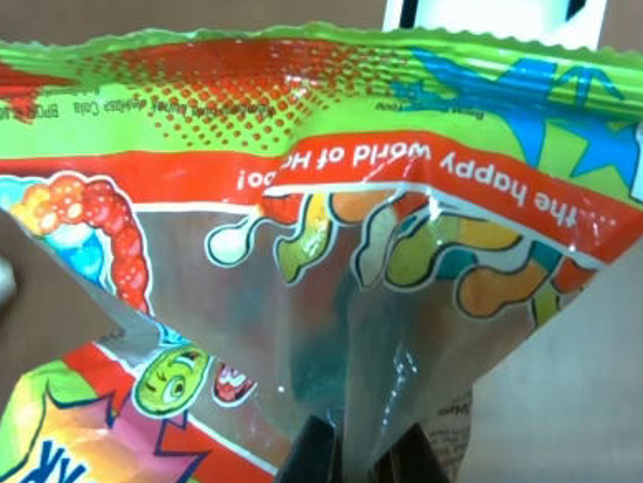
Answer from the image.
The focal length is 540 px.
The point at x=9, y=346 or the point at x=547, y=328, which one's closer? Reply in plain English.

Of the point at x=9, y=346 and the point at x=547, y=328, the one nearer the lens is the point at x=547, y=328.

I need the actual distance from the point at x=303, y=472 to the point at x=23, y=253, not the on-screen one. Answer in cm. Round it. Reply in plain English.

From the point at x=303, y=472 to the point at x=23, y=253 it is 32 cm.

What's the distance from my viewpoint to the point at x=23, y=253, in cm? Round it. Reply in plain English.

The image puts the point at x=23, y=253 at a depth of 34 cm.

